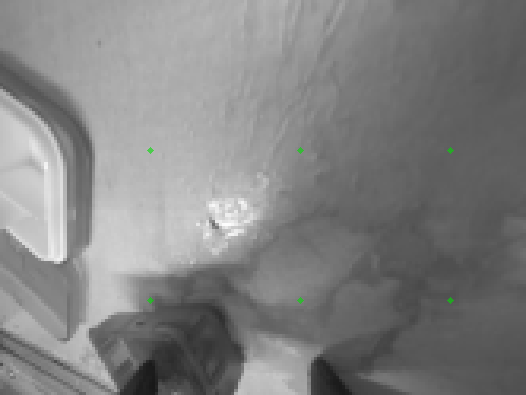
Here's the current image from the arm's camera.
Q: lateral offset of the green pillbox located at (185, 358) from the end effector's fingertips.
left by 18 millimeters
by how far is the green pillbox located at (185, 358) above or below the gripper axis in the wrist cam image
up by 8 millimeters
